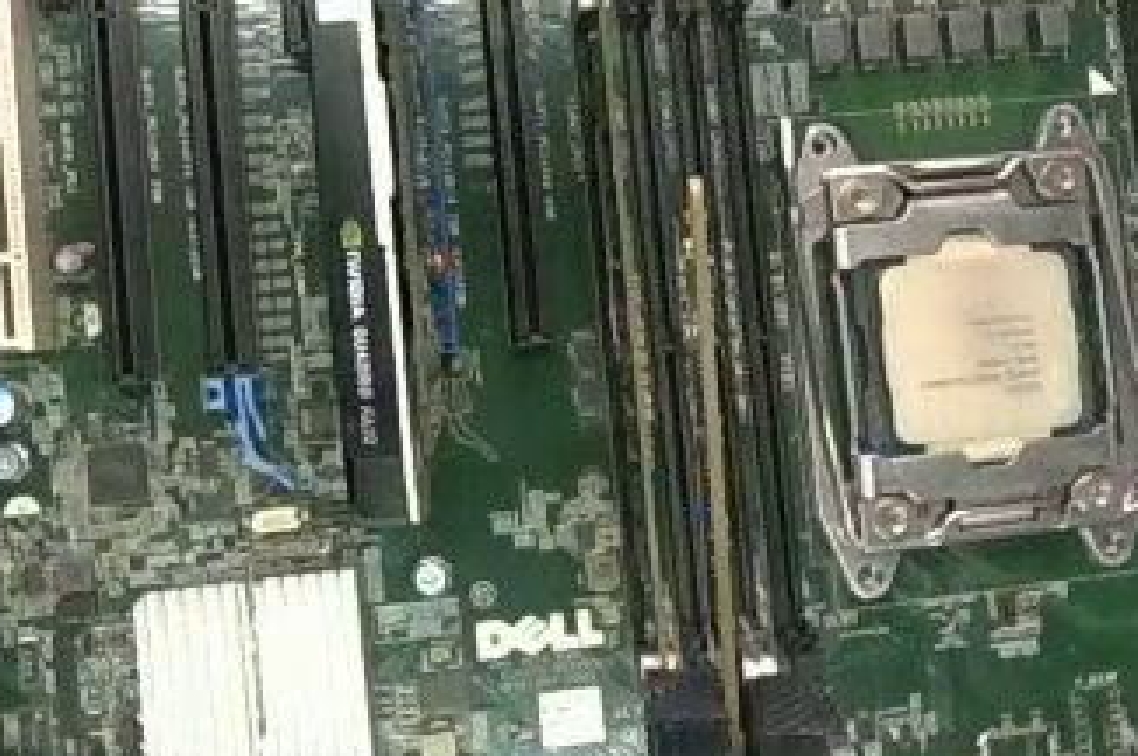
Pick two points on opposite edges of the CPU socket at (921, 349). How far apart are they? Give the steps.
Physical span: about 7.5 cm
Endpoints: (804, 366), (1133, 319)
Apparent span = sqrt((1133 - 804)^2 + (366 - 319)^2) = 332 px
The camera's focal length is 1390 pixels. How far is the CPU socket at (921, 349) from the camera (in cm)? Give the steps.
Distance from the camera = focal length * physical span / apparent span = 1390 * 7.5 / 332 = 31.4 cm
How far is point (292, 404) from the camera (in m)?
0.285
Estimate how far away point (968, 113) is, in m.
0.309
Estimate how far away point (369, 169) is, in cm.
22.3
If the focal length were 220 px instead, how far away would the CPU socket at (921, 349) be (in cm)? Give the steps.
Distance from the camera = focal length * physical span / apparent span = 220 * 7.5 / 332 = 5.0 cm
